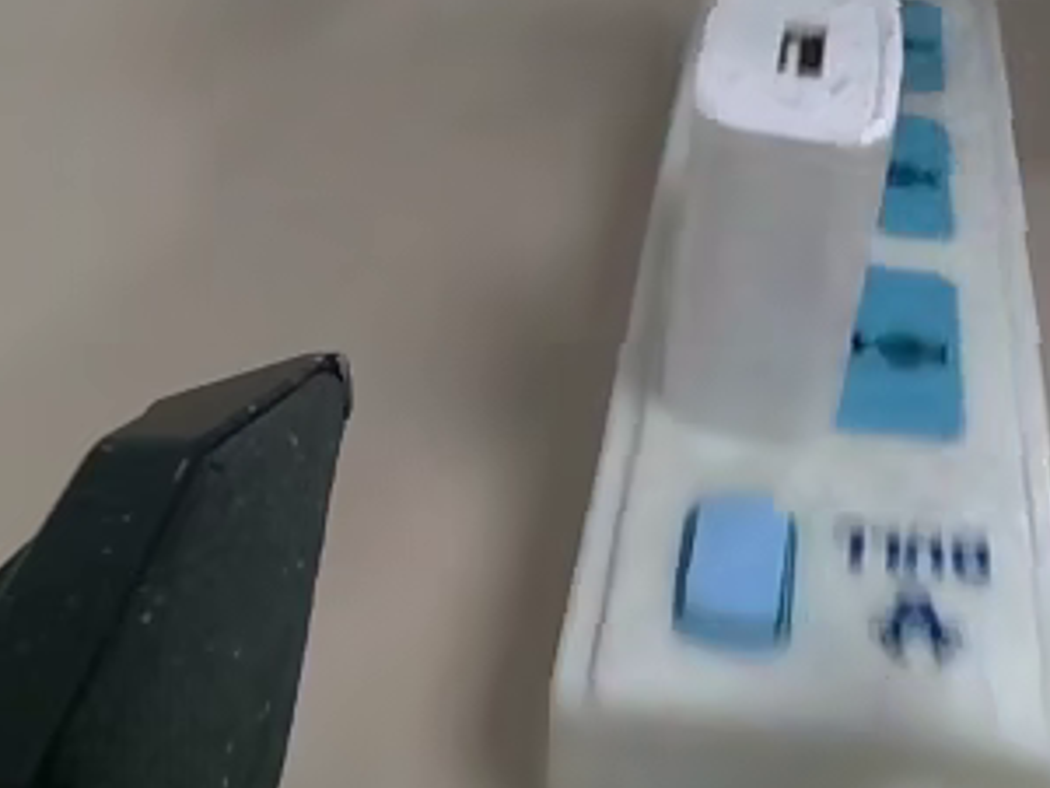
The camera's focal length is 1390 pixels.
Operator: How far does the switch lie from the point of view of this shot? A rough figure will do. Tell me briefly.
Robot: Approximately 153 mm.
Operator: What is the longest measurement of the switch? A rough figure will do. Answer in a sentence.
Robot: I'd guess 18 mm.
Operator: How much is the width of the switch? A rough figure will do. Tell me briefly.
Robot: The switch: about 12 mm.
